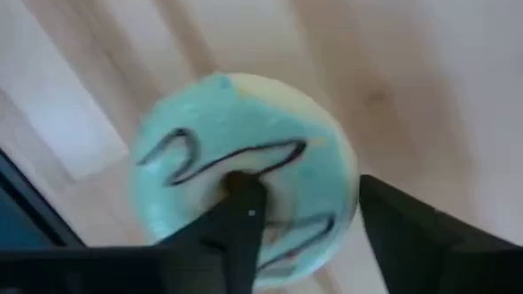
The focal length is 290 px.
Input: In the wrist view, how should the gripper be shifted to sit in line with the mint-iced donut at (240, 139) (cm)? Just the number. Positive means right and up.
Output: (-2.3, 2.6)
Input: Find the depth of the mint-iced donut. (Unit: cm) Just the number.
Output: 8.3
